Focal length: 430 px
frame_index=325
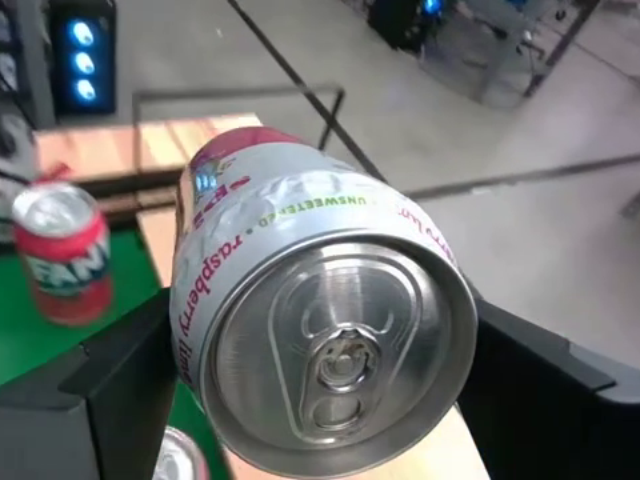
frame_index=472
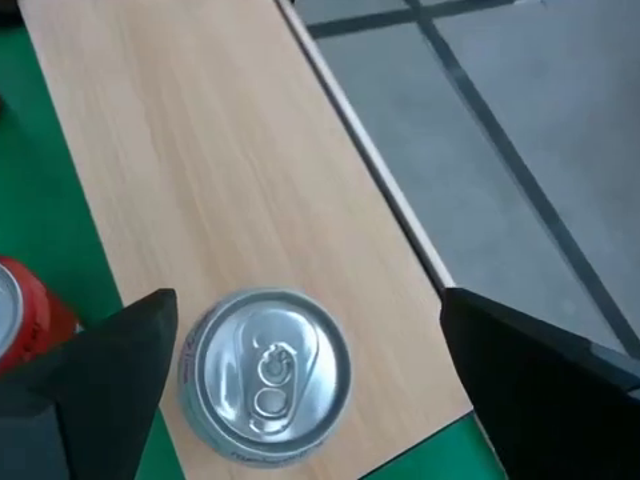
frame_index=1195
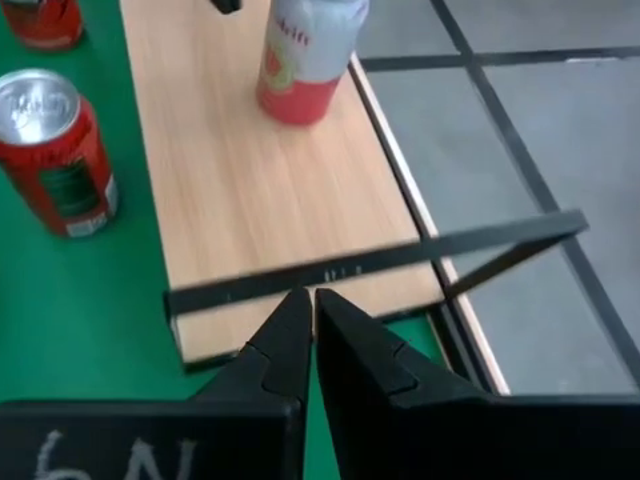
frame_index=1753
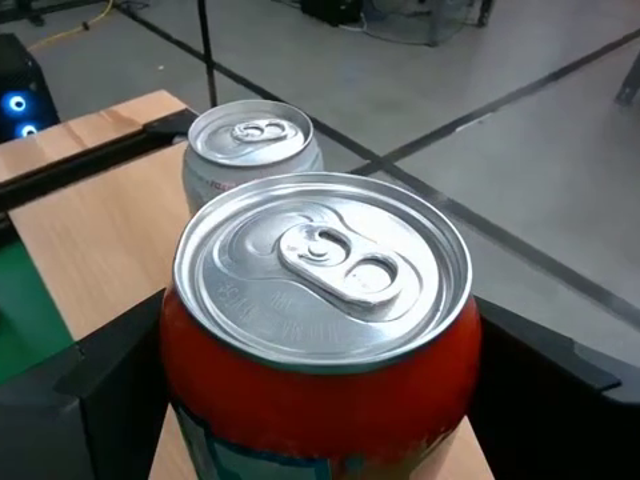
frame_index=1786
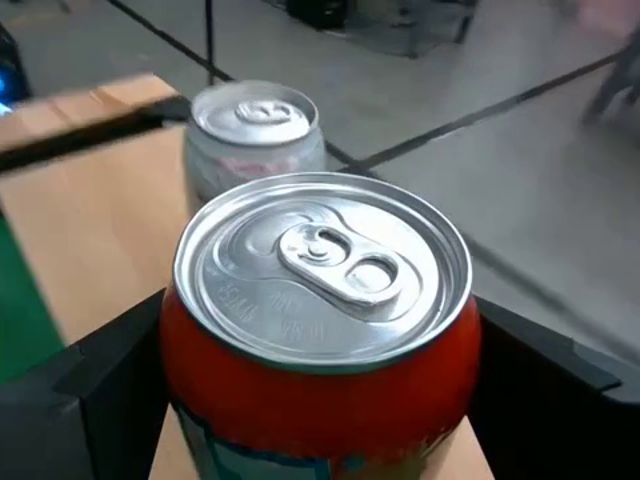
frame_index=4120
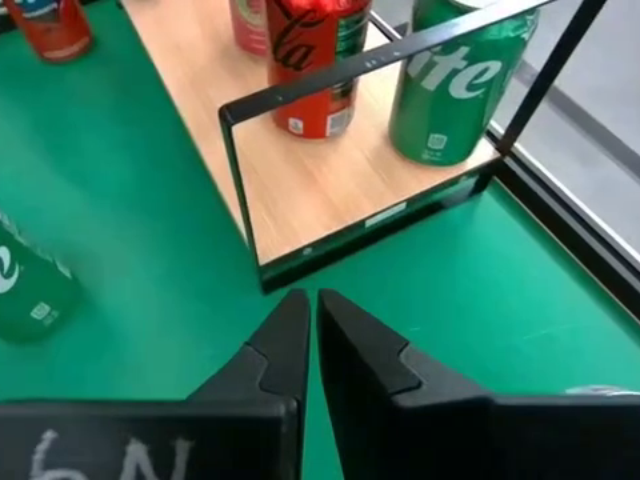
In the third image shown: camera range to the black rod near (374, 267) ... 0.6 feet
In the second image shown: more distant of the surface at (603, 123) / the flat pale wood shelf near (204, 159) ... the surface at (603, 123)
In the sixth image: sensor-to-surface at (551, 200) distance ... 1.1 feet
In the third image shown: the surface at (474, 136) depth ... 5.3 feet
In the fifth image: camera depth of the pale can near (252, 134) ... 0.5 feet
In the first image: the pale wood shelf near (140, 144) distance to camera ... 1.8 feet
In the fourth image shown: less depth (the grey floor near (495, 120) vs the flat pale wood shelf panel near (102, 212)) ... the flat pale wood shelf panel
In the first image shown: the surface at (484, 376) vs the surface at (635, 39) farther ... the surface at (635, 39)
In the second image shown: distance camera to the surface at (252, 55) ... 1.1 feet
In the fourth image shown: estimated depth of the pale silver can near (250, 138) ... 0.6 feet
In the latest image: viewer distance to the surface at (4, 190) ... 1.2 feet
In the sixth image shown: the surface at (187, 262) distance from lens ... 1.1 feet
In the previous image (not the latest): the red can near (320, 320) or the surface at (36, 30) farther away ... the surface at (36, 30)
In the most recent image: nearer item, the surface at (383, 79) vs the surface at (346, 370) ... the surface at (346, 370)
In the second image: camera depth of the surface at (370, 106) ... 4.8 feet
